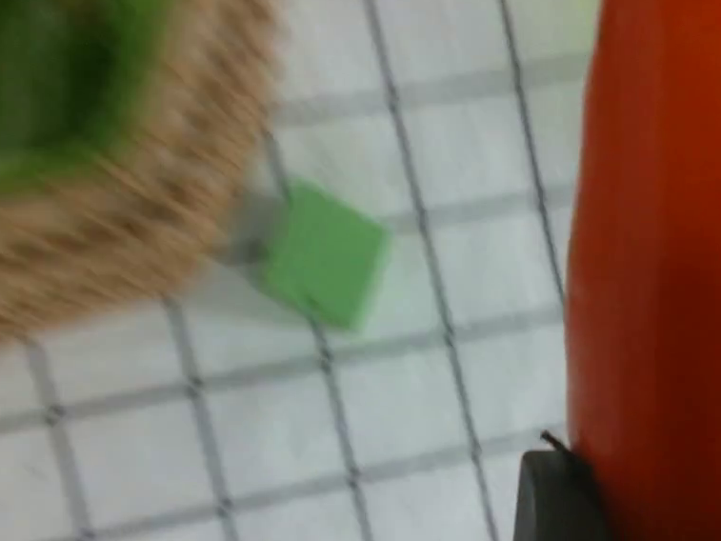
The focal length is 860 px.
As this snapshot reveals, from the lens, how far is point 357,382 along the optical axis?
31.1cm

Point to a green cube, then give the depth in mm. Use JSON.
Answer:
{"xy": [324, 256], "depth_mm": 274}

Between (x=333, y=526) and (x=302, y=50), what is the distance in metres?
0.17

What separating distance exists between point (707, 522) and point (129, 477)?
248mm

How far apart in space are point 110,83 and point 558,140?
161mm

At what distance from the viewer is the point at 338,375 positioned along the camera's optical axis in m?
0.31

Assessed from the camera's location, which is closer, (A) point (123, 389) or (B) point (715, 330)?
(B) point (715, 330)

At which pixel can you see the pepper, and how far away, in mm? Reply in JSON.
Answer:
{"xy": [708, 281], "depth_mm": 80}

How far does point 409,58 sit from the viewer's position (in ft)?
1.03

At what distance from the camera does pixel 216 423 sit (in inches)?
11.89

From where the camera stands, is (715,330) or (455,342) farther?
(455,342)

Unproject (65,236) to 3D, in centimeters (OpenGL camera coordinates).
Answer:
(-6.2, 0.7, -18.3)

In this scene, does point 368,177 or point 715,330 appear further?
point 368,177

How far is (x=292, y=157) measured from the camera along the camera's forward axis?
306mm

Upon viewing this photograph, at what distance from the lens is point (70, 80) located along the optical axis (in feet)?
0.95

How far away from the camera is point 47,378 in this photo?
0.960 feet

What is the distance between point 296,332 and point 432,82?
0.10m

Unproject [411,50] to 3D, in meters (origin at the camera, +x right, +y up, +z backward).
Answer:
(0.019, 0.079, -0.313)

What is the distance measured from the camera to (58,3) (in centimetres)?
28.9
